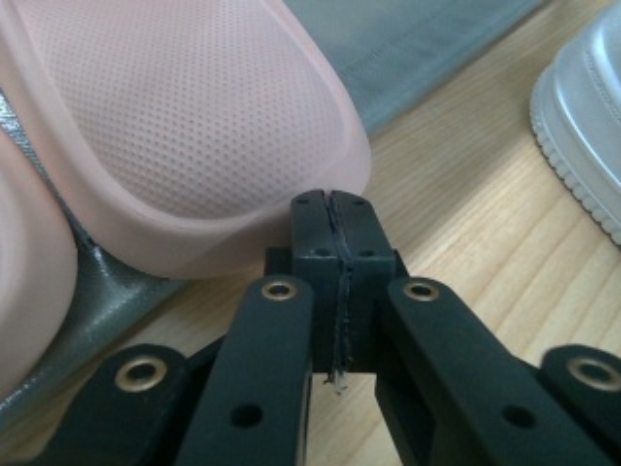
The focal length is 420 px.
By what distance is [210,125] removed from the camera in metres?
0.113

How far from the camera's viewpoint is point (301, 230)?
86 mm

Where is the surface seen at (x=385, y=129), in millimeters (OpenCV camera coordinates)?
(30, -41, 169)

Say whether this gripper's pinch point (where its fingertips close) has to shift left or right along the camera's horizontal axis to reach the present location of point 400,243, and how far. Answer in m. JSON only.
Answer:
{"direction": "right", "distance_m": 0.024}

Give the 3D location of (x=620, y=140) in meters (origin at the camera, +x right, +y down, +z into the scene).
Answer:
(0.105, -0.031, 0.145)

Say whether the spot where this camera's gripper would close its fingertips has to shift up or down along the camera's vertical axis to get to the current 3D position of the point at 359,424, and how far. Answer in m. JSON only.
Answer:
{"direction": "down", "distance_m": 0.052}

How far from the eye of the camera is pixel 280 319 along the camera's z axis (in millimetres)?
66

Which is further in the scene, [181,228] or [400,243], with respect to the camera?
[400,243]

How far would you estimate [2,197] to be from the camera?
0.101 meters

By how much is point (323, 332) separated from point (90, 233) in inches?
3.00

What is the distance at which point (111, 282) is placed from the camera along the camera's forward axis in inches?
4.74

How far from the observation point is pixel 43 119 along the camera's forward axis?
0.112 metres

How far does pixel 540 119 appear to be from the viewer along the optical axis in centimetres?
17.4

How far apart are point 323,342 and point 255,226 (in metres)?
0.034

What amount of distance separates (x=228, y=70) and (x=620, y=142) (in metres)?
0.132

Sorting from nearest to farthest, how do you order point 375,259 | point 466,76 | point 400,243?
point 375,259 < point 400,243 < point 466,76

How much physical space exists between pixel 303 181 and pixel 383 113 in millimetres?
75

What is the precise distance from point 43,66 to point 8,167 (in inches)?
1.23

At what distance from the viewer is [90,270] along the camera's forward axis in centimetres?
12.0

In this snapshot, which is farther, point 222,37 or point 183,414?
point 222,37

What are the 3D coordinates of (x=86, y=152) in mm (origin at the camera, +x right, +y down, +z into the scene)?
(-59, -21, 109)

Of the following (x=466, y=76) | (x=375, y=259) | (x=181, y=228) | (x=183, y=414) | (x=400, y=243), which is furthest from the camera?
(x=466, y=76)

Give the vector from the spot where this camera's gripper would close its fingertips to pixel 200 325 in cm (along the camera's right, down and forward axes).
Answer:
(-3.9, 2.5, 1.2)

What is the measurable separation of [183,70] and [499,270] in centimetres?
12.2

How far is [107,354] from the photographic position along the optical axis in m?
0.116

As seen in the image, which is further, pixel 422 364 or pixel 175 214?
pixel 175 214

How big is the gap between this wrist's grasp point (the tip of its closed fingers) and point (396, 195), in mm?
53
